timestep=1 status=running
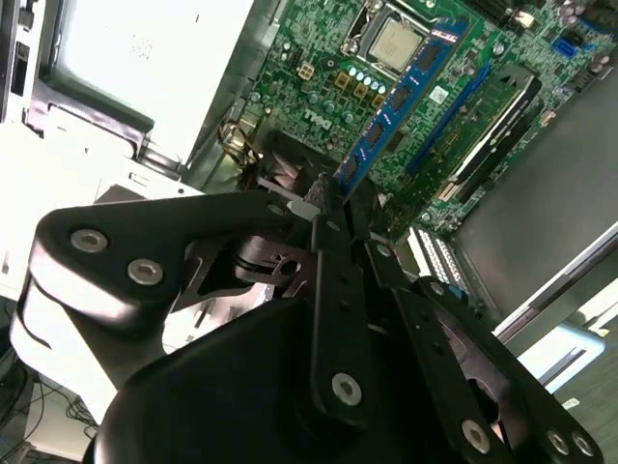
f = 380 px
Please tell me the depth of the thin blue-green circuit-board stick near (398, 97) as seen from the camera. About 14.0 centimetres
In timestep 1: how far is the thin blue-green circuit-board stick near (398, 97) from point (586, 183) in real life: About 22.0 centimetres
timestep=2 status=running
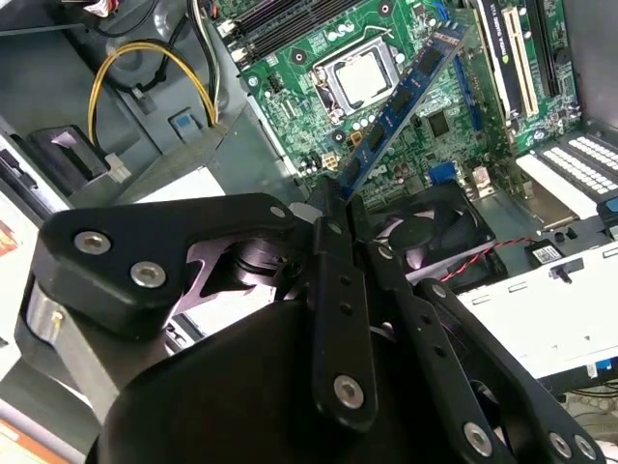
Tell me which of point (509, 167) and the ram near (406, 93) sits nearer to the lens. The ram near (406, 93)
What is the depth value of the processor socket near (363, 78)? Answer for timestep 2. About 31.1 centimetres
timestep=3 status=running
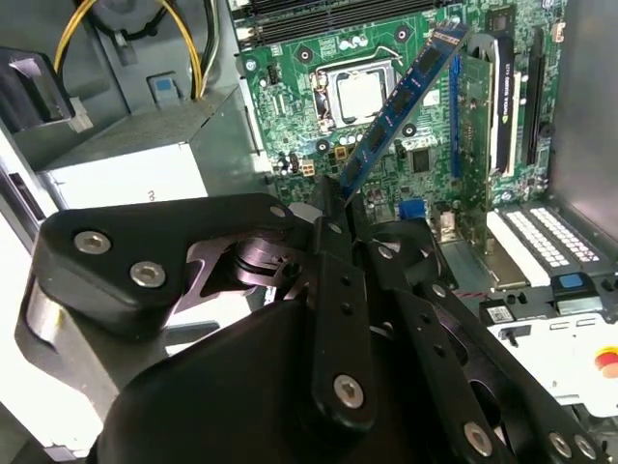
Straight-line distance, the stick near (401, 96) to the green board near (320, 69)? About 16.2 centimetres
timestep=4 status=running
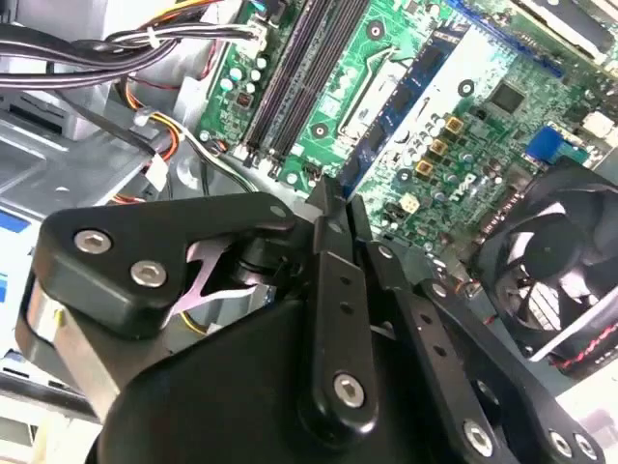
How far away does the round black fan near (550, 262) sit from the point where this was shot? About 21.1 centimetres
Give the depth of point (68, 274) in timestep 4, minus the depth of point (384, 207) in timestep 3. -29.2 centimetres
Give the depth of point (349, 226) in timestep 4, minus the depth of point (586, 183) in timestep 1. -14.4 centimetres
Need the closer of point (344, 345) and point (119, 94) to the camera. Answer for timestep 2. Point (344, 345)
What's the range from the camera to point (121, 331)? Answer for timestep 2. About 7.0 centimetres
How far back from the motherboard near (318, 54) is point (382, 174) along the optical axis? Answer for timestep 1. About 5.5 centimetres
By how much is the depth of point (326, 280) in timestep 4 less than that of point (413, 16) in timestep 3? 18.9 centimetres
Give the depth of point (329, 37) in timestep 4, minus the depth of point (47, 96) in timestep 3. 6.6 centimetres
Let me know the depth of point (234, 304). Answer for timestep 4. About 31.0 centimetres
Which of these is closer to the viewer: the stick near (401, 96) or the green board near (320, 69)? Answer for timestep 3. The stick
